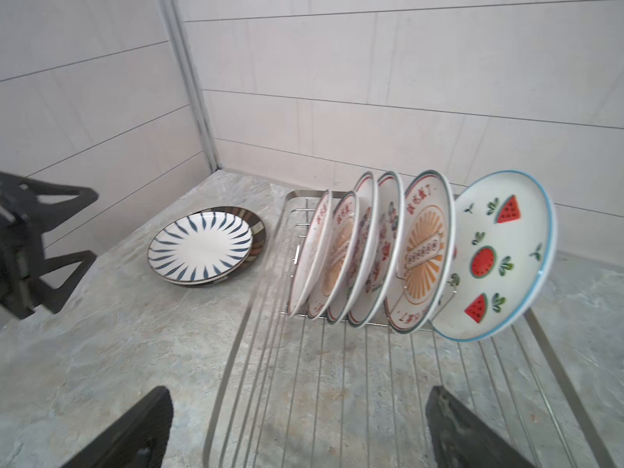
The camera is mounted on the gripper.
- Please identify which of the point at (3, 137) and the watermelon plate at pixel (499, 255) is nearest the camera. Answer in a sentence.
- Between the point at (3, 137) and the watermelon plate at pixel (499, 255), the lens is nearest to the watermelon plate at pixel (499, 255).
- Estimate the distance from the camera to the point at (173, 440). Use a full sentence.
- The distance between the camera and the point at (173, 440) comes out to 29.6 centimetres.
- How far back from the lens is the point at (424, 137)? Answer in a sentence.
- From where the picture was taken, the point at (424, 137) is about 53.8 centimetres away.
- What's the distance from my viewpoint to the dark-striped plate at pixel (201, 247)? Answer in a sentence.
- The z-distance from the camera to the dark-striped plate at pixel (201, 247) is 51.5 centimetres.
- ok so the point at (127, 444) and the point at (477, 220), which one is further away from the camera in this shot
Answer in a sentence.
- Seen from the camera, of the point at (127, 444) and the point at (477, 220) the further one is the point at (477, 220).
- Please report the distance between the lens and the point at (27, 121). Answer in a sentence.
- The point at (27, 121) appears at a camera distance of 44.5 centimetres.
